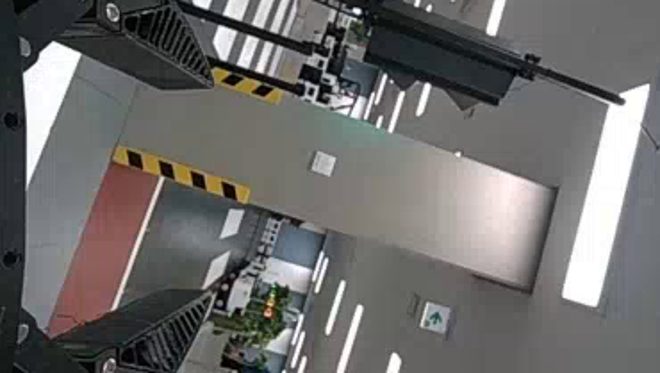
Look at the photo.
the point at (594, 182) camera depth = 2.071 m
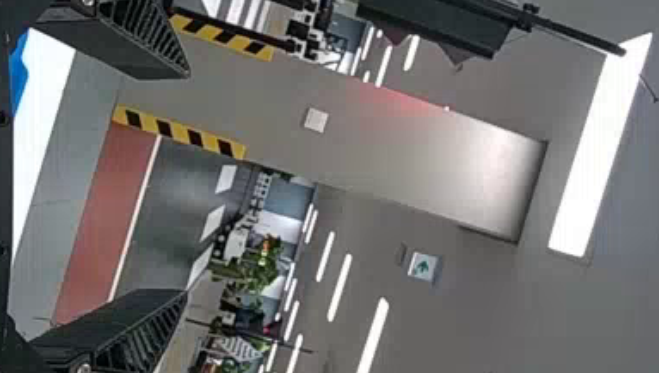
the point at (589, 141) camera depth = 2.054 m
